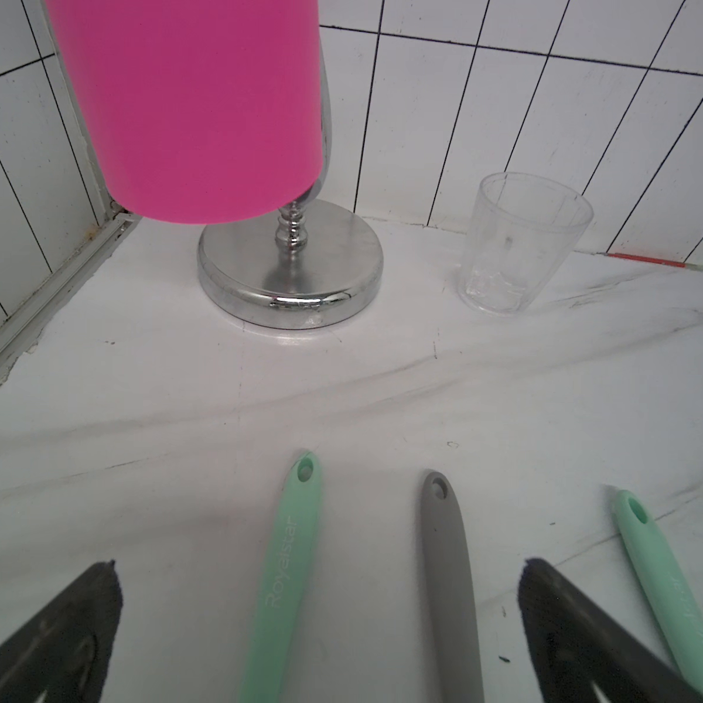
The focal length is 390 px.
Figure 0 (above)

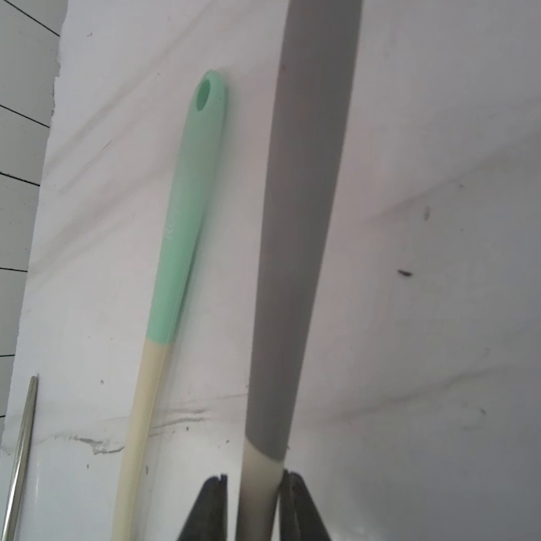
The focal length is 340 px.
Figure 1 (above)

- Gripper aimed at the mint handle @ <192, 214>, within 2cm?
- No
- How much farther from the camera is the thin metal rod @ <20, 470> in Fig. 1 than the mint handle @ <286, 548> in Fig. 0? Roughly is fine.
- 8cm
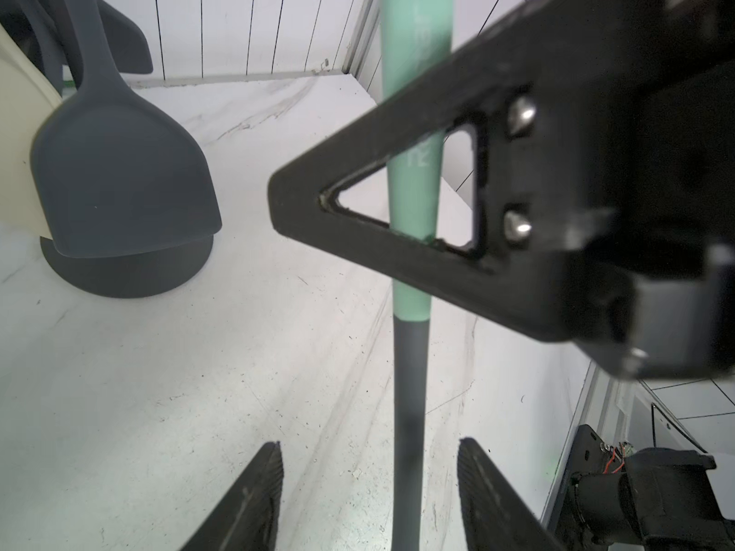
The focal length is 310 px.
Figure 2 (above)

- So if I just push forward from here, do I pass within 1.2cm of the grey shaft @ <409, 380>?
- No
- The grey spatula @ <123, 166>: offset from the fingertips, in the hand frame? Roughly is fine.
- Left: 15cm, up: 6cm, forward: 13cm
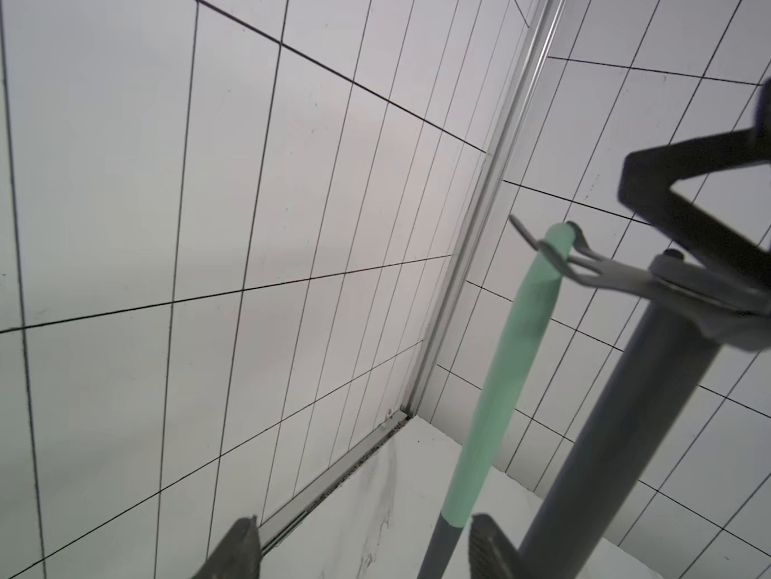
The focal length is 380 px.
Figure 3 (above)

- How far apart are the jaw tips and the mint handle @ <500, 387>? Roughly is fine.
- Roughly 6cm
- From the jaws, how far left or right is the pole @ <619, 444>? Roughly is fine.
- Right: 8cm
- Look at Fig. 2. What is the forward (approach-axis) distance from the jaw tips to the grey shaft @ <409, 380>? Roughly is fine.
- Roughly 1cm
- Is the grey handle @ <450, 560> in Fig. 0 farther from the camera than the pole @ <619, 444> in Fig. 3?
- Yes
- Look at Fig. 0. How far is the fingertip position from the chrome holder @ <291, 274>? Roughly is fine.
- Roughly 21cm
